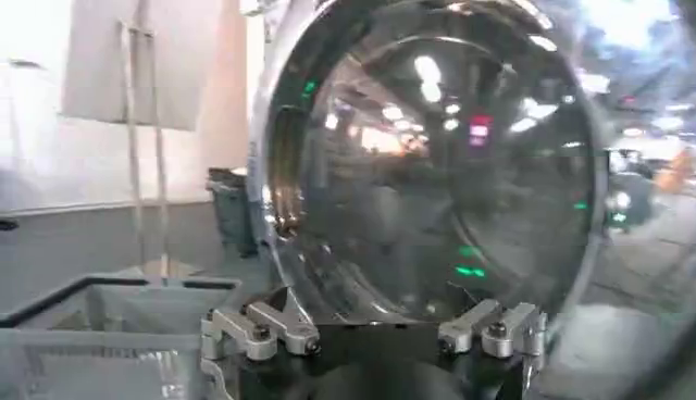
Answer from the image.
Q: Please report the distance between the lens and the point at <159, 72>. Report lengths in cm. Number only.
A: 153.5
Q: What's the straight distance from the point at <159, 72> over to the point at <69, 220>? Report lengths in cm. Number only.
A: 209.5
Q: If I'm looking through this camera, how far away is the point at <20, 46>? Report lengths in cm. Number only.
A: 283.3
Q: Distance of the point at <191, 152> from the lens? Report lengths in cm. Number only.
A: 371.9
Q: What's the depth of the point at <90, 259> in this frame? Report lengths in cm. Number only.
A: 191.4
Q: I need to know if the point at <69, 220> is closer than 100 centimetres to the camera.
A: No
